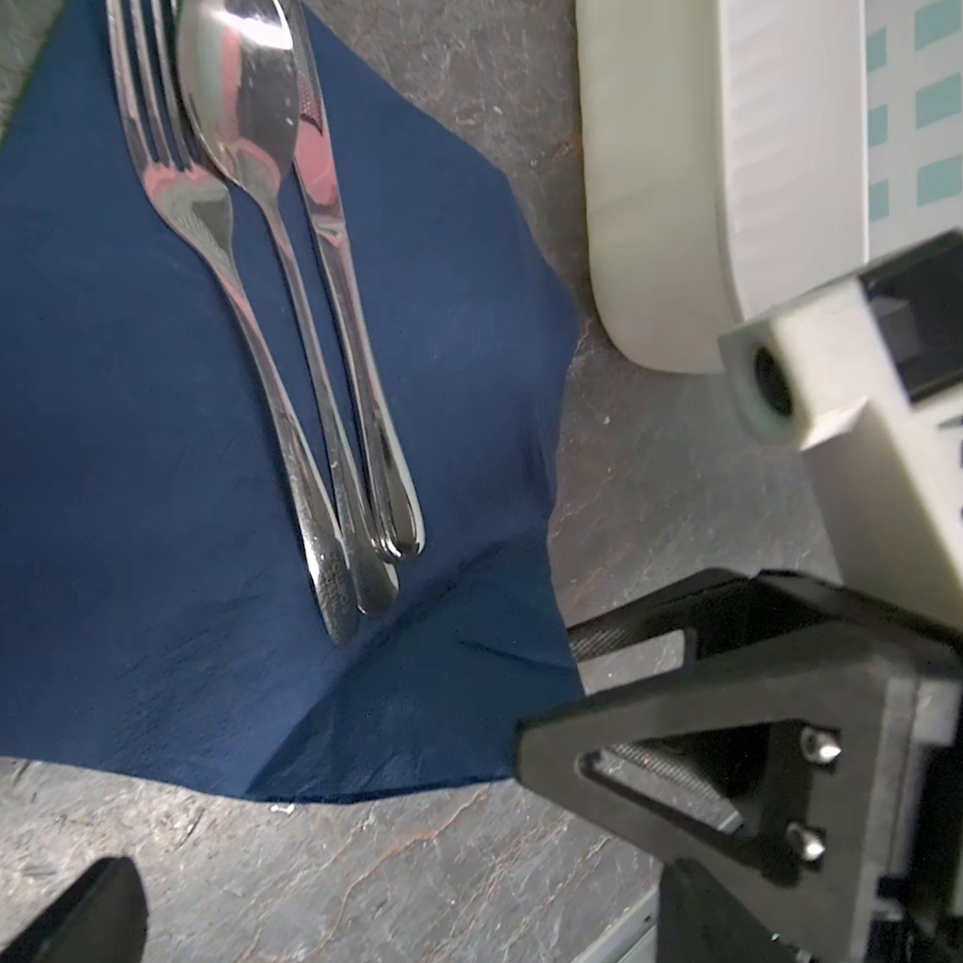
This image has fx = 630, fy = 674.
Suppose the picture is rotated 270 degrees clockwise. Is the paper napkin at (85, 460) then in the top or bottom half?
Bottom
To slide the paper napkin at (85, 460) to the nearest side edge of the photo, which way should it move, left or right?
Left
